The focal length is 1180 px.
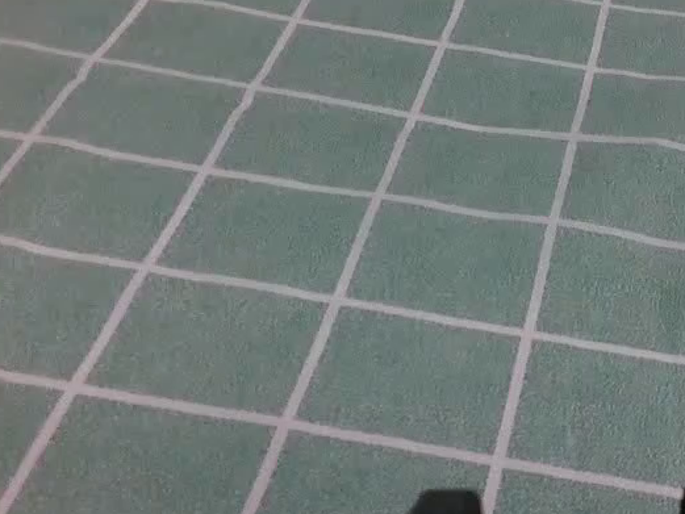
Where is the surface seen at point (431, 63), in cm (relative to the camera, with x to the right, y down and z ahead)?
(2.8, -6.1, 37.2)

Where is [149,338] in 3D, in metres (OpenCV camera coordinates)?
(-0.045, 0.019, 0.290)

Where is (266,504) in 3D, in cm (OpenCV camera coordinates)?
(-1.6, 5.2, 25.6)

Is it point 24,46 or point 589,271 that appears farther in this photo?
point 24,46

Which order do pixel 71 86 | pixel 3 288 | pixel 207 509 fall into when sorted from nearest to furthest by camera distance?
pixel 207 509 → pixel 3 288 → pixel 71 86

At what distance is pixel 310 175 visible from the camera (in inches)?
13.11

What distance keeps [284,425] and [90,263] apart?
0.07 metres

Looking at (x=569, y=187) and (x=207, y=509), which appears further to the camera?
(x=569, y=187)

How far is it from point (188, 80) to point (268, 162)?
0.04 meters

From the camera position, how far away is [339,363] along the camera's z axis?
0.932 ft

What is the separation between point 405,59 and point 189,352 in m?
0.13

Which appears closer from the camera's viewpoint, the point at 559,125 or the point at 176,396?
the point at 176,396

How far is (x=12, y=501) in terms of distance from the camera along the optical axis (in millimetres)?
257

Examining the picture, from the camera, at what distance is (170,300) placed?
0.982 ft

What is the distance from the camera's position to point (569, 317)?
0.966 feet

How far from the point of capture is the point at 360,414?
0.27m

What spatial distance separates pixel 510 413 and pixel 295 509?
5.4 cm

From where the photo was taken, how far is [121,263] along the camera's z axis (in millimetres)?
309

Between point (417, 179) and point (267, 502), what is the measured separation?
0.367ft

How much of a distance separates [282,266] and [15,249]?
2.56 inches

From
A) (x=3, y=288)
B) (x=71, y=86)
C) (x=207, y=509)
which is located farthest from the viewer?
(x=71, y=86)

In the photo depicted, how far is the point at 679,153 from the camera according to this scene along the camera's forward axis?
0.34 metres

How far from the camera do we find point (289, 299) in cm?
29.9
